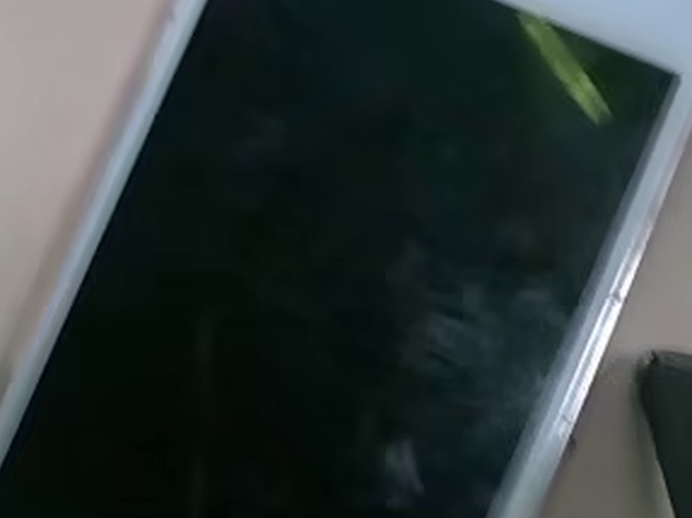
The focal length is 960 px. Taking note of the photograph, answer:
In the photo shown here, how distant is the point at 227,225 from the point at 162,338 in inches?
0.53

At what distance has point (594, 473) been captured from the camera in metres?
0.101

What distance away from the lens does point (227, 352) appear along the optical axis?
0.096 metres

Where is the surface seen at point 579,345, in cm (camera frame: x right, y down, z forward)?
(2.4, 0.9, 10.1)

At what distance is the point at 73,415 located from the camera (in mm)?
94

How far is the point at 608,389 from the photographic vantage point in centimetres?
10.2

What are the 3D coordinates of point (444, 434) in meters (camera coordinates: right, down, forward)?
(0.010, 0.018, 0.097)

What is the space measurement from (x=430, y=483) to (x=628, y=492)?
0.070 ft

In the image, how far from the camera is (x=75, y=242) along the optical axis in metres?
0.098

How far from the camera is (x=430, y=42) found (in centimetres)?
10.3

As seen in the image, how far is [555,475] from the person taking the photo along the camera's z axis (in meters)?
0.100

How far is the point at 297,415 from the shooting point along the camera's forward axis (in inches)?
3.76

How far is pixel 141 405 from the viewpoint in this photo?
0.095m

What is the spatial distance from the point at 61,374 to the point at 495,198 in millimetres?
48

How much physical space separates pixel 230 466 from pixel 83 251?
2.7cm

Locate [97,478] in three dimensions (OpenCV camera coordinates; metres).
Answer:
(-0.025, 0.022, 0.093)

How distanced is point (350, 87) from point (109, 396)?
0.041 meters

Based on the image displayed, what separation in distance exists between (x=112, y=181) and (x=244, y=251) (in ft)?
0.053
